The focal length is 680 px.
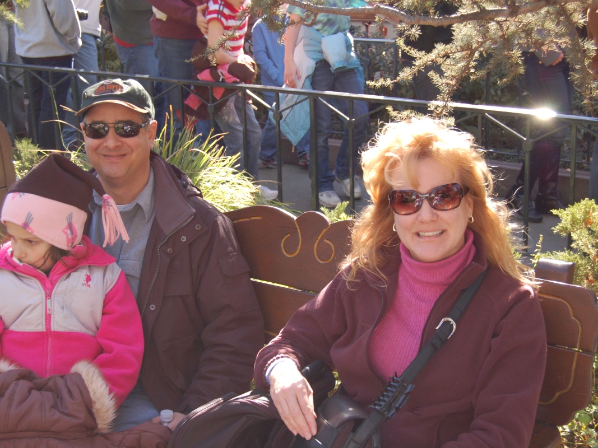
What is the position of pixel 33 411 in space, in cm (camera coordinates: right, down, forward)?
(-85, 61, 219)

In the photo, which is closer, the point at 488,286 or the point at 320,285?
the point at 488,286

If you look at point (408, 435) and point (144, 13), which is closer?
point (408, 435)

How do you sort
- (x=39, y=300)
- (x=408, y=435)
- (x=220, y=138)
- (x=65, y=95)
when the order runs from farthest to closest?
1. (x=65, y=95)
2. (x=220, y=138)
3. (x=39, y=300)
4. (x=408, y=435)

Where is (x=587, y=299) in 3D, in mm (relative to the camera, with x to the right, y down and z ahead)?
(875, 229, 2085)

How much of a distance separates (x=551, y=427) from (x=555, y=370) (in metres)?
0.22

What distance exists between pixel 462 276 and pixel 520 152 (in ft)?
17.5

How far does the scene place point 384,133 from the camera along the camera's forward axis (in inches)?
96.0

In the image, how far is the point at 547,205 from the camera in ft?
19.4

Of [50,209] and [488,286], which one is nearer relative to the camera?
[488,286]

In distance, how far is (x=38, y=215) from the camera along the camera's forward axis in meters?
2.48

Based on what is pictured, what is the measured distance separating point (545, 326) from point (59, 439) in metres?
1.61

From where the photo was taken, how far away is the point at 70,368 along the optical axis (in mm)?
2476

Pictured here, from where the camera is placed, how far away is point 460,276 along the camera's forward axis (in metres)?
2.09

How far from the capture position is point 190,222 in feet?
8.83

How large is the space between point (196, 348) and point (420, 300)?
101 cm

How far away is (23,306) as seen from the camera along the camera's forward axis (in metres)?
2.47

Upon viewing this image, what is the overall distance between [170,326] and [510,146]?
6.03 meters

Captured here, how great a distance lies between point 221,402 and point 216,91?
3.25 meters

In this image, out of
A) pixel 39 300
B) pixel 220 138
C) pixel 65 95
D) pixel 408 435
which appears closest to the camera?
pixel 408 435

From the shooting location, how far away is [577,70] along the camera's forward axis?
2.20 metres

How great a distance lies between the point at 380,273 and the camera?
2.31m

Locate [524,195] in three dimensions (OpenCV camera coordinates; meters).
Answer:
(1.30, -0.17, 3.95)
